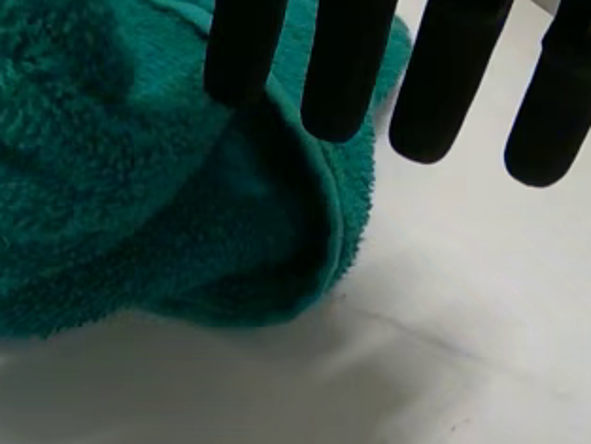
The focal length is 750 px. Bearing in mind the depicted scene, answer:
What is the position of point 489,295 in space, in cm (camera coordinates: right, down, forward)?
(6.6, 2.5, 25.8)

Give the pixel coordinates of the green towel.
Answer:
[106,204]

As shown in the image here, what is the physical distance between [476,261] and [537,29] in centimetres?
38.5

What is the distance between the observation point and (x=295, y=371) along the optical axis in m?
0.194

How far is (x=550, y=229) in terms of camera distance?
1.044 feet

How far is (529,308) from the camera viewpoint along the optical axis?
10.37 inches

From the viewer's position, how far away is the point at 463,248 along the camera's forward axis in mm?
274

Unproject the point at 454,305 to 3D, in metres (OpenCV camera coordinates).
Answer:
(0.052, 0.027, 0.246)

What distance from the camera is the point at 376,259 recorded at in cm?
24.7

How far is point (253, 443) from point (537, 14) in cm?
56.6

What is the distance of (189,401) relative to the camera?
0.560 ft

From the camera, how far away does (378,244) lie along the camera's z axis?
0.831 ft

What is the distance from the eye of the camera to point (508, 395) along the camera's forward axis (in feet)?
0.738

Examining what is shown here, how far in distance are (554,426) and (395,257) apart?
0.236 feet
